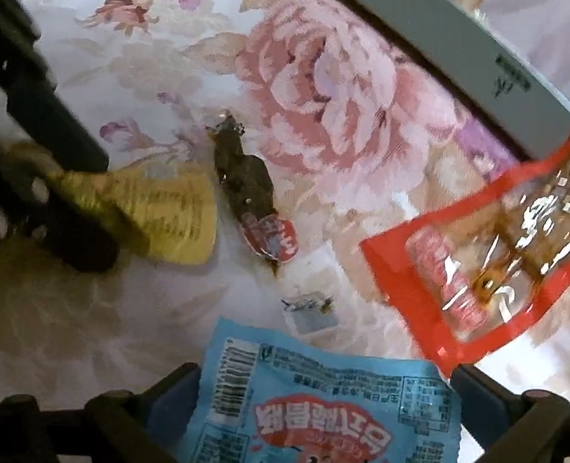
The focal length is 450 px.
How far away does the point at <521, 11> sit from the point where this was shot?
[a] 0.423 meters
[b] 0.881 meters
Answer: [a]
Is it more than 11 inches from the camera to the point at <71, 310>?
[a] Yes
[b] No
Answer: [b]
